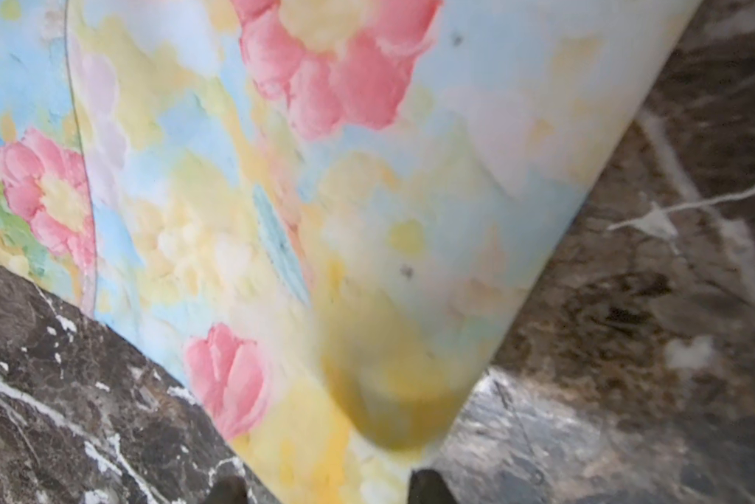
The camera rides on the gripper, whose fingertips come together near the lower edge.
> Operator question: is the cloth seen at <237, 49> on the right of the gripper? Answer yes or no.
no
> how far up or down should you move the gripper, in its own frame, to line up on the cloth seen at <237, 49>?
70 mm up
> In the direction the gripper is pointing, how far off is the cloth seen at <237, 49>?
50 mm
